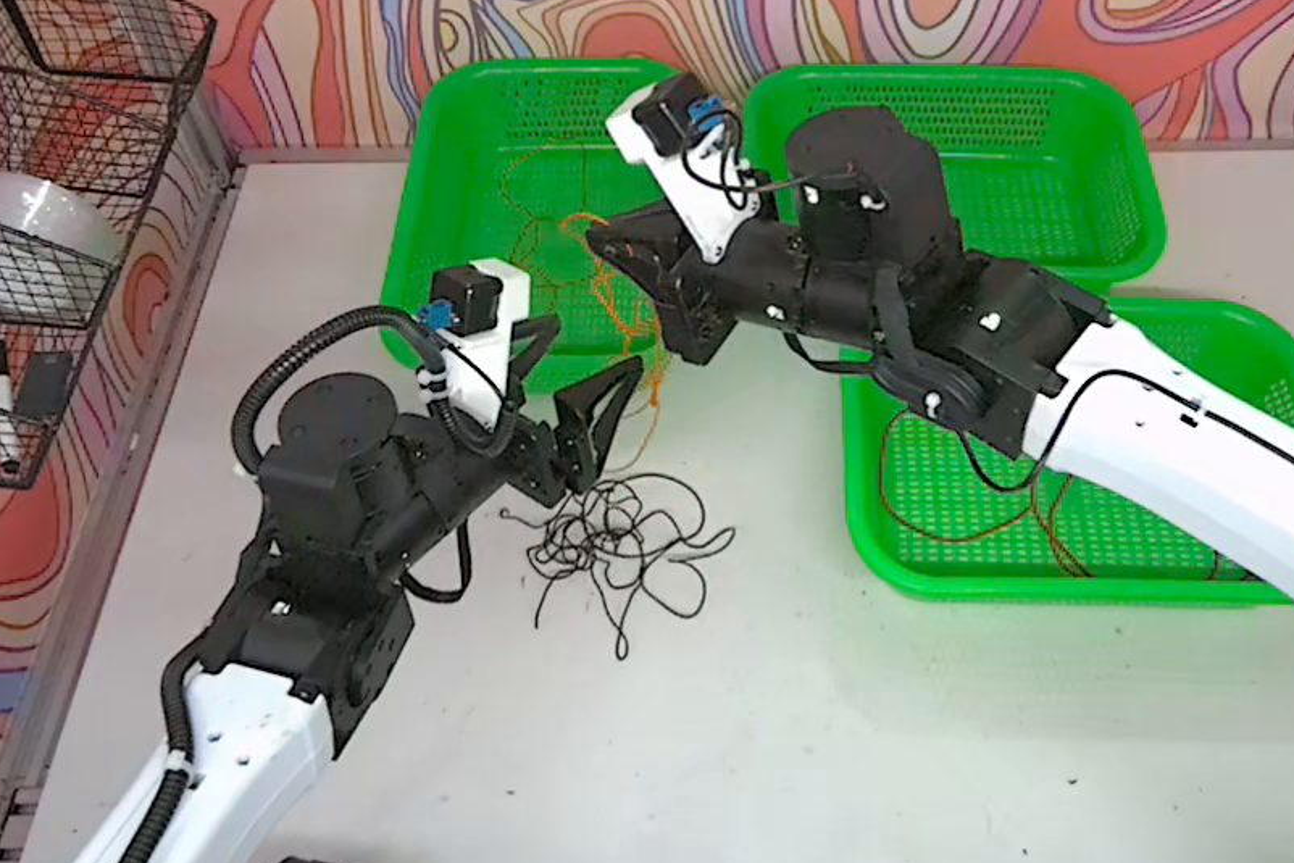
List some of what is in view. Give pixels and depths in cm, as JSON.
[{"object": "white tape roll", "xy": [52, 239], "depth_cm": 71.5}]
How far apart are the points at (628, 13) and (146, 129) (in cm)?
48.7
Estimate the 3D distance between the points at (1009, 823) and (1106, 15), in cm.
74.9
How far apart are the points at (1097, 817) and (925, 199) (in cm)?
53.1
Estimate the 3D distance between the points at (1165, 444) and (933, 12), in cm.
74.3
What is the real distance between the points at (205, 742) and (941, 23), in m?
0.912
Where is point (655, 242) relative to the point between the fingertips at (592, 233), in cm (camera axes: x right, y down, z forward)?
4.1, 0.7, -6.1
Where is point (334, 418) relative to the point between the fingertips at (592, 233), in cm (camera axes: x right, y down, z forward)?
-11.2, 9.4, -11.9
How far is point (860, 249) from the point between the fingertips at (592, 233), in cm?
20.3
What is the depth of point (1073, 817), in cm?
82.8
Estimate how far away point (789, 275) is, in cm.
60.3
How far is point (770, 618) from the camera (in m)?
0.912
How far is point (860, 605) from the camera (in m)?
0.924
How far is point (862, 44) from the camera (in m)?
1.192
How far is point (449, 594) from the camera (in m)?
0.659
